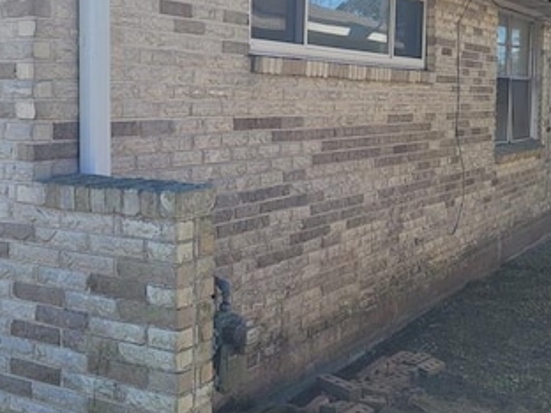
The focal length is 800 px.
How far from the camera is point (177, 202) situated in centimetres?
272

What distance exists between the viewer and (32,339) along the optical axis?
10.2ft

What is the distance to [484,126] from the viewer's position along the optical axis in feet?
26.6

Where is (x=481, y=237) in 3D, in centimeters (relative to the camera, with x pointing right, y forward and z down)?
(199, 822, 28)

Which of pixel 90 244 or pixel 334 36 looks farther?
pixel 334 36

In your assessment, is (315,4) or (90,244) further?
(315,4)

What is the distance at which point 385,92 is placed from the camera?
6.08 meters

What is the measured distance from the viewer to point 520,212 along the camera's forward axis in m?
9.52

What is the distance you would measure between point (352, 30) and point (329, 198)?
1.28 meters

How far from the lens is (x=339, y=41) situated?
5565 millimetres

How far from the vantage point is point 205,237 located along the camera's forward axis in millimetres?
2908

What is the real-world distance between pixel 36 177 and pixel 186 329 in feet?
2.73

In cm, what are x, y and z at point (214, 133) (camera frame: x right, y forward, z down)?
(-32, 422, -39)

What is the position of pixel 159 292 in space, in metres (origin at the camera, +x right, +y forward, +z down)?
(-0.40, 2.79, 0.29)

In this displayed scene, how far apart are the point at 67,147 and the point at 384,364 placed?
2979 mm

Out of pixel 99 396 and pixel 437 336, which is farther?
pixel 437 336

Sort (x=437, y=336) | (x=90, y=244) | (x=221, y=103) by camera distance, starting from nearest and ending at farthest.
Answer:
(x=90, y=244) < (x=221, y=103) < (x=437, y=336)

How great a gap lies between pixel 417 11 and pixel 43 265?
181 inches

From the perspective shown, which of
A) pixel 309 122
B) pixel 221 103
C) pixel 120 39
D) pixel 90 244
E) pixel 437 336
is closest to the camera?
pixel 90 244

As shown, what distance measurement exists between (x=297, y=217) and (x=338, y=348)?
109cm

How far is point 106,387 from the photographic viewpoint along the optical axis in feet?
9.69

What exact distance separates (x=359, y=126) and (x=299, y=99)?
2.82 feet

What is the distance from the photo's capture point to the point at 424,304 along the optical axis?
273 inches
